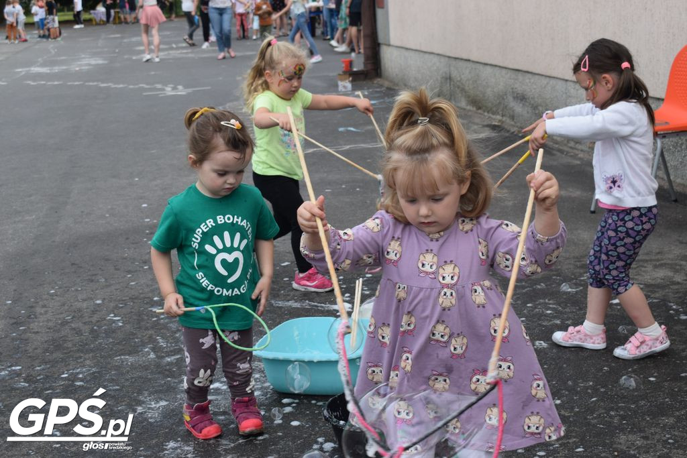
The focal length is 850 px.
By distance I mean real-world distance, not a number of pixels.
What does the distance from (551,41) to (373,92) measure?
4.64 metres

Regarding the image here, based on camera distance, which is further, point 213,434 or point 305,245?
point 213,434

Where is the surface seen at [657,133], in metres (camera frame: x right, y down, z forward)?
(2.11, -0.64, 5.69)

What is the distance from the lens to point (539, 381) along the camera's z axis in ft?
8.18

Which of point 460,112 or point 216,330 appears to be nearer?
point 216,330

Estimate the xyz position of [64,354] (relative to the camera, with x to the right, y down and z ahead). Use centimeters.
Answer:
(-142, 64, 430)

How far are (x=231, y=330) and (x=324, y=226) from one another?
99 centimetres

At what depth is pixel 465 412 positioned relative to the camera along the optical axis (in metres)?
2.42

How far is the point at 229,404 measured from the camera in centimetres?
374

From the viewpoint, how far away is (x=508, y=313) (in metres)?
2.47

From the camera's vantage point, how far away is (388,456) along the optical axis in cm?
218

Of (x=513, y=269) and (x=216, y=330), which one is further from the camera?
(x=216, y=330)

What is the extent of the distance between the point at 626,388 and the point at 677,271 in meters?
1.54

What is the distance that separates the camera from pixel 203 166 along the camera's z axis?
3.23 m

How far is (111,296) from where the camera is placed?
5.12 metres

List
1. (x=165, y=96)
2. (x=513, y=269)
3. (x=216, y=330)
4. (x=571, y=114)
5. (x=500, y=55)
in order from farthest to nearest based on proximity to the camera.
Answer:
(x=165, y=96) → (x=500, y=55) → (x=571, y=114) → (x=216, y=330) → (x=513, y=269)

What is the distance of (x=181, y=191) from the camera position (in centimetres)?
748

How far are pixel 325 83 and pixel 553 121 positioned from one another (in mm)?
10280

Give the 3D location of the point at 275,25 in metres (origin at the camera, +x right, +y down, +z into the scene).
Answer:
(-1.95, -5.82, 24.25)

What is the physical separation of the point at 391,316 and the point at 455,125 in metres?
0.61

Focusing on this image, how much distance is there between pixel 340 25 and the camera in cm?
1831

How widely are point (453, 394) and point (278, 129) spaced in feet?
9.00

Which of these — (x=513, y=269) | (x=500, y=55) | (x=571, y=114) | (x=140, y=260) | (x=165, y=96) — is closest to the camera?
(x=513, y=269)
